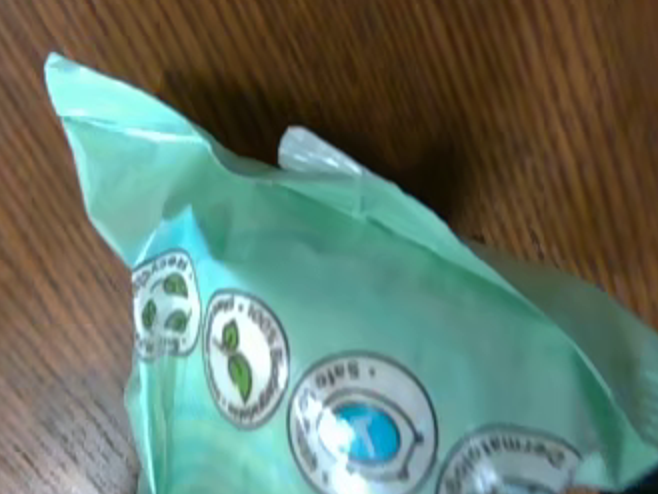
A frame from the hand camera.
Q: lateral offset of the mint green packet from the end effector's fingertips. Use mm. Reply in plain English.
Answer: Relative to the jaws, the side-to-side position of the mint green packet is 11 mm right.
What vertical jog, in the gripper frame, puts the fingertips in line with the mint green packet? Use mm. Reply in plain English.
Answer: In the gripper's frame, the mint green packet's up/down displacement from the approach line is 33 mm up.
